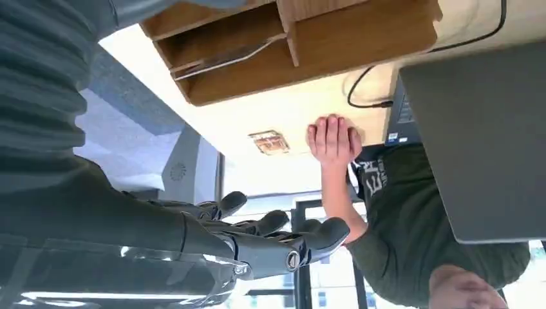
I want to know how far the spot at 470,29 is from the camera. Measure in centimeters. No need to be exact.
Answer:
Approx. 33 cm
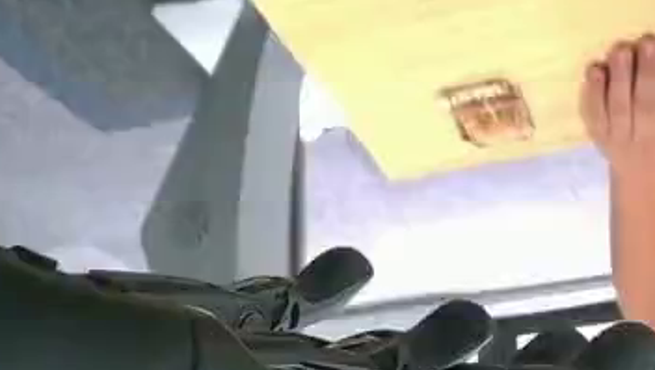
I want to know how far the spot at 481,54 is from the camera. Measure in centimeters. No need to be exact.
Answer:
Approx. 60 cm
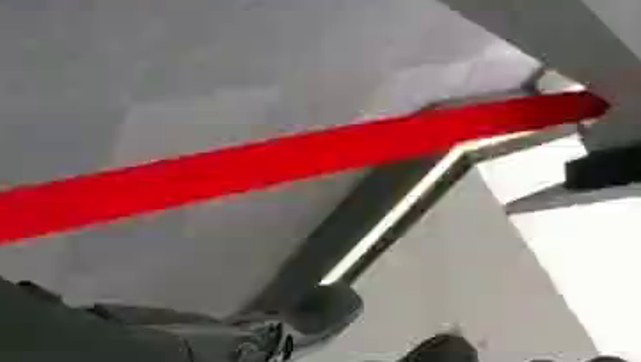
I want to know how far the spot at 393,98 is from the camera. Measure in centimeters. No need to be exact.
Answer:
Approx. 300 cm
